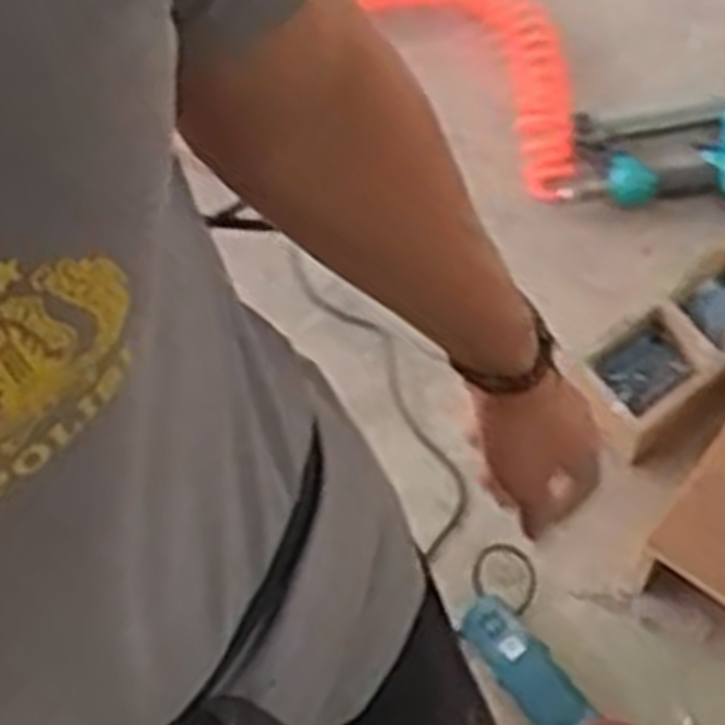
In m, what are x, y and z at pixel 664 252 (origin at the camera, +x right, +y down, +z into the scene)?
(0.383, -0.139, 1.723)

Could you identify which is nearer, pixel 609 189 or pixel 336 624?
pixel 336 624

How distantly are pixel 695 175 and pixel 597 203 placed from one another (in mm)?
134

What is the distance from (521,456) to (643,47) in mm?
1406

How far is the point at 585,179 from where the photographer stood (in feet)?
5.86

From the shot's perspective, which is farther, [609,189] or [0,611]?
[609,189]

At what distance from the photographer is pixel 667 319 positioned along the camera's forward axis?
5.302 ft

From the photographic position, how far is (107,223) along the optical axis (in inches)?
10.66

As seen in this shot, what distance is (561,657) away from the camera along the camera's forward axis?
5.028 feet

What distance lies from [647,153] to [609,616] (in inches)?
24.76

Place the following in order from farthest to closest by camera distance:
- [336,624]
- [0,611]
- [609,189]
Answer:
[609,189] > [336,624] > [0,611]

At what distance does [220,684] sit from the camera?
0.52 meters

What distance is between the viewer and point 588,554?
5.241 ft

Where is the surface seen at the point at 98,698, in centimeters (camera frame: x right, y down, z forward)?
(-8.2, 10.4, 42.2)

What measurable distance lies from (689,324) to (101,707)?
127.9 cm

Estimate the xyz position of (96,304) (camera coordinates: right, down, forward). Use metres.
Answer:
(-0.053, -0.011, 0.282)

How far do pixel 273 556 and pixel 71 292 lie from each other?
27.0cm

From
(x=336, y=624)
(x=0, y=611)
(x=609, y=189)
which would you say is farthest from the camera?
(x=609, y=189)

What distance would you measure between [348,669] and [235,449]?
7.64 inches

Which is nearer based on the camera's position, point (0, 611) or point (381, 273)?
point (0, 611)

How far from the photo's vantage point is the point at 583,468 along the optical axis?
772mm

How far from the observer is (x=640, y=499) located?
1637 millimetres

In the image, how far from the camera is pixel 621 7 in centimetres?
200.8
